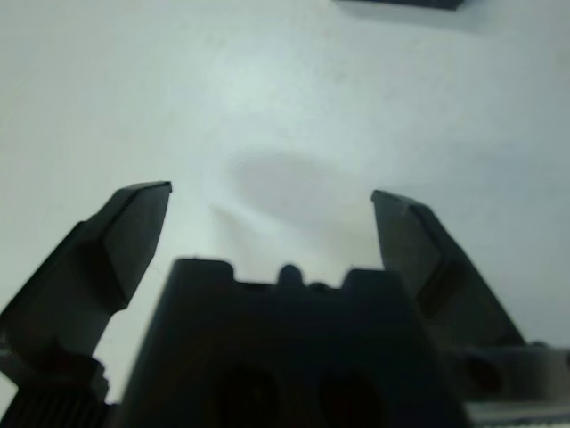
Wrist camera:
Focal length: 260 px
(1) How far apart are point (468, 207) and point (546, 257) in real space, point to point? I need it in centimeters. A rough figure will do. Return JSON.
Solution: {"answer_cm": 4}
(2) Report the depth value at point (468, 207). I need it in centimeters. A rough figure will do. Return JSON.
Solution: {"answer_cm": 11}
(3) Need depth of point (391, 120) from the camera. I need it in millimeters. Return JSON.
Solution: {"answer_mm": 119}
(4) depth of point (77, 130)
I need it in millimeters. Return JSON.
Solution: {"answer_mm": 179}
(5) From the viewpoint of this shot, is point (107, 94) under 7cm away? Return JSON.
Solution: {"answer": false}
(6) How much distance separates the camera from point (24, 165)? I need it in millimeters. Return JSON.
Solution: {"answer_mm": 200}
